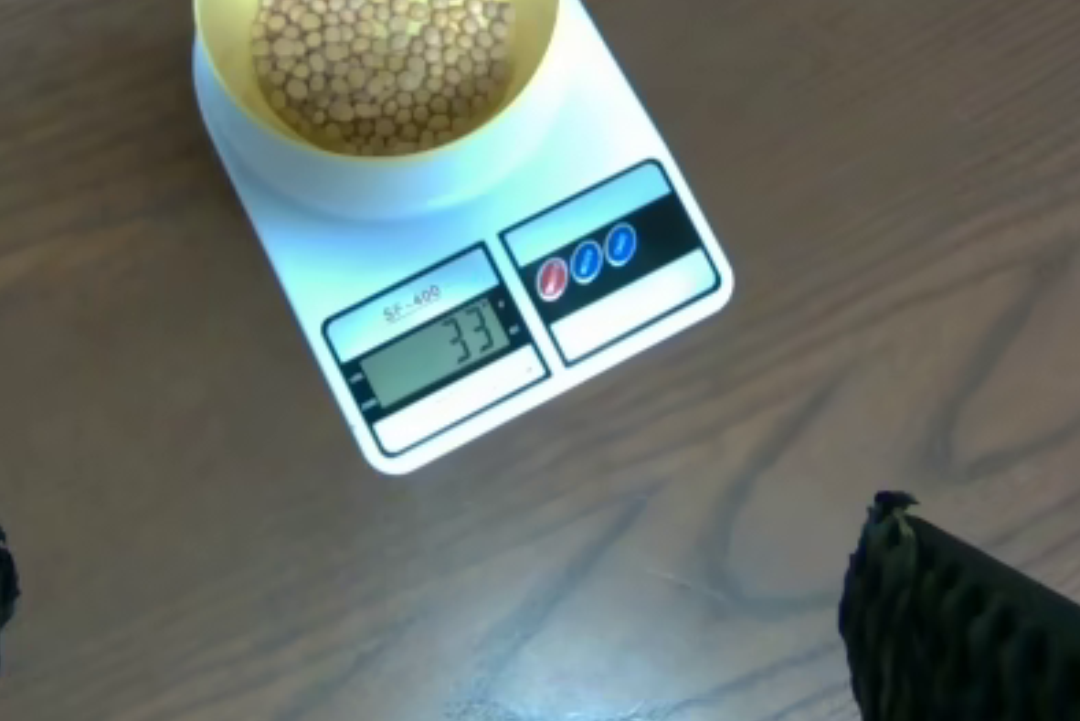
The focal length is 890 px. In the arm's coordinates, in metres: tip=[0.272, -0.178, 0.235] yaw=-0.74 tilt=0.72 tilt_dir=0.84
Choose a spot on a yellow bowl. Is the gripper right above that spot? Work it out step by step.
Yellow bowl: pixel (379, 45)
Where the gripper would land: (433, 511)
Gap right in the image ≈ -0.020 m
Gap up in the image ≈ 0.160 m
Image right, in the arm's axes = (cos(yaw), sin(yaw)) = (cos(-0.74), sin(-0.74)) = (0.738, -0.674)
Image up, in the arm's axes = (-sin(yaw), cos(yaw)) = (0.674, 0.738)
Move = gap right · image right + gap up · image up = -0.020 · (0.738, -0.674) + 0.160 · (0.674, 0.738) = (0.093, 0.132) m
New position = tip + move = (0.272, -0.178) + (0.093, 0.132) = (0.365, -0.046) m
Distance to move = √(0.093² + 0.132²) = 0.161 m
Lined up (within 0.02 m)? 0.161 ≥ 0.02, so no
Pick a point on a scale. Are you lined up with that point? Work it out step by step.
Scale: pixel (703, 278)
Where the gripper would land: (433, 511)
Gap right in the image ≈ 0.100 m
Gap up in the image ≈ 0.085 m
Image right, in the arm's axes = (cos(yaw), sin(yaw)) = (cos(-0.74), sin(-0.74)) = (0.738, -0.674)
Image up, in the arm's axes = (-sin(yaw), cos(yaw)) = (0.674, 0.738)
Move = gap right · image right + gap up · image up = 0.100 · (0.738, -0.674) + 0.085 · (0.674, 0.738) = (0.131, -0.005) m
New position = tip + move = (0.272, -0.178) + (0.131, -0.005) = (0.403, -0.183) m
Distance to move = √(0.131² + (-0.005)²) = 0.131 m
Lined up (within 0.02 m)? 0.131 ≥ 0.02, so no
